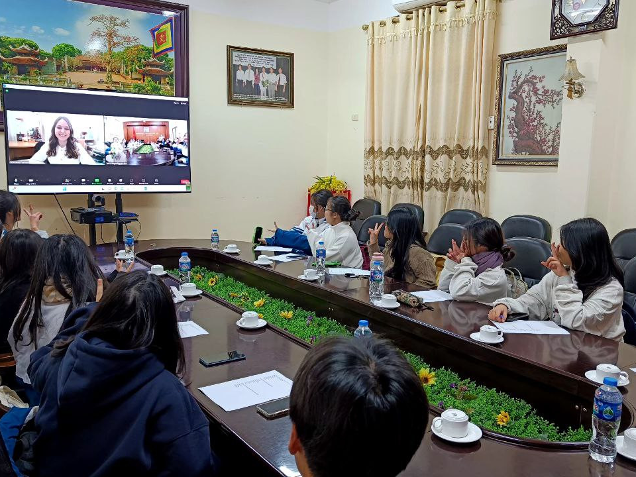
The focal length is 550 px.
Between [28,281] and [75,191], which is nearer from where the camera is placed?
[28,281]

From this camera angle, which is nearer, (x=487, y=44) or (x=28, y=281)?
(x=28, y=281)

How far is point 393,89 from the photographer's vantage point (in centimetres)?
580

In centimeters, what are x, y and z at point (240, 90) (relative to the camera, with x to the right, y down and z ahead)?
(-87, -165, 611)

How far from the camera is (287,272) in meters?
3.45

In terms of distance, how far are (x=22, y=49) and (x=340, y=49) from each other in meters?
3.42

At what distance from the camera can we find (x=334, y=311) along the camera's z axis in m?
2.98

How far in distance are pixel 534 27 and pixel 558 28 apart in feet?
1.63

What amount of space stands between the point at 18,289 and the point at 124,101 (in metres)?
3.22

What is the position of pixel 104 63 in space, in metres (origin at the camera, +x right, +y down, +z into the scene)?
(-2.07, -1.69, 5.27)

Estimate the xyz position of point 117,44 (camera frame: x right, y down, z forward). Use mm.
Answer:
(-1953, -1894, 5308)

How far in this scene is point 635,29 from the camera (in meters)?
4.23

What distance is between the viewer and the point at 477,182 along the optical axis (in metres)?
5.15

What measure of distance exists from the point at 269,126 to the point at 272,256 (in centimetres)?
270

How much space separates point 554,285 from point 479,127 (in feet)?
9.09

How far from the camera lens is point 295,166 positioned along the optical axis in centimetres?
665

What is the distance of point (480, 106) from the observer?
504 centimetres

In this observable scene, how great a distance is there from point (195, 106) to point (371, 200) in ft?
7.06

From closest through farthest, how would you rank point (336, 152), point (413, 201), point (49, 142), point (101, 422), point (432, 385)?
point (101, 422), point (432, 385), point (49, 142), point (413, 201), point (336, 152)

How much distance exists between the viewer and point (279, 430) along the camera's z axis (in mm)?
1473

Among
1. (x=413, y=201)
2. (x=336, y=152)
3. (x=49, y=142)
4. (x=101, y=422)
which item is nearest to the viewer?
(x=101, y=422)

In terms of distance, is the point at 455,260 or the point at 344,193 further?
the point at 344,193

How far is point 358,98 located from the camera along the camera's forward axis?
6.37 m
